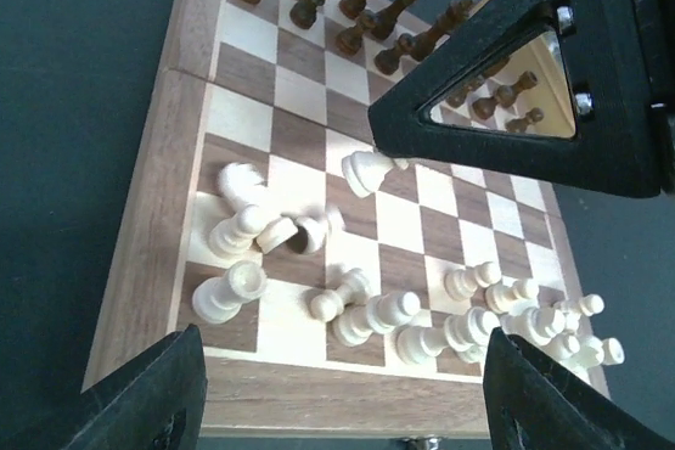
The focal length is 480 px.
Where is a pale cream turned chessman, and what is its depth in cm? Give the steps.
Position in the image: (461, 282)
Edges: (446, 288), (501, 274)
Span in the image = √((501 - 446)² + (288 - 274)²) = 57 px
Physical span ≈ 2.9 cm
Depth = focal length × physical span / span in the image = 480 × 2.9 / 57 = 24.4 cm
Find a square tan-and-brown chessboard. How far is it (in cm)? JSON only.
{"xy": [259, 90], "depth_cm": 23.5}
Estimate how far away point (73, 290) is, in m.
0.17
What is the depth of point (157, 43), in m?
0.24
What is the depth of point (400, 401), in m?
0.20
